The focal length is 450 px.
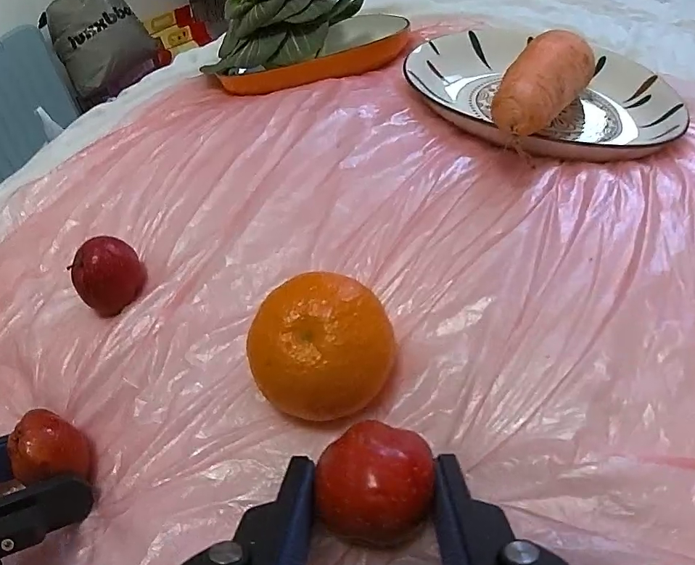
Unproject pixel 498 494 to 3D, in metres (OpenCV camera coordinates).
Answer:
(0.039, 0.054, 0.102)

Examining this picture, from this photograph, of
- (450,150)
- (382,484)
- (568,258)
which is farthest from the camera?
(450,150)

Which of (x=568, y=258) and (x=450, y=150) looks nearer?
(x=568, y=258)

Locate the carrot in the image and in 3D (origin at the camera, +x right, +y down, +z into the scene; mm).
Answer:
[545,79], at (99, -109, 199)

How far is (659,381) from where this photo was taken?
11.1 cm

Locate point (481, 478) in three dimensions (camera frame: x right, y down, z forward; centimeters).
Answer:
(3.5, 5.1, 10.6)

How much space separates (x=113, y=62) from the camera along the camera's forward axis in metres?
1.12

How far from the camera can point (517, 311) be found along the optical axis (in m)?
0.14

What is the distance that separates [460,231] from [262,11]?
0.884 ft

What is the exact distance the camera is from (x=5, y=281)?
0.21 meters

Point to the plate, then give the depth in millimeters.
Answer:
(645,115), 229 millimeters

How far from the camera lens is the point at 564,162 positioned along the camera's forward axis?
0.19 m

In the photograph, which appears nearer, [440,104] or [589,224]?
[589,224]

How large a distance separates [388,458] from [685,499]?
0.283 feet

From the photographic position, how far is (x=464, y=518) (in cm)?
8.3

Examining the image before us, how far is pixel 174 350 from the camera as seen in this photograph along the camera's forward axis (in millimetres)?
156

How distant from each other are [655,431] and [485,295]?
7.2 centimetres

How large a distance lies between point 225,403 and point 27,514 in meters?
0.08

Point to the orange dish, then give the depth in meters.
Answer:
(355,55), 0.296 meters

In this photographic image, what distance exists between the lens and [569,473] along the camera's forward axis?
0.329 ft

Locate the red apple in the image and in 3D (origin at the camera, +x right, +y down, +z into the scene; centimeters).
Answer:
(373,490), at (0.6, 4.7, 9.4)
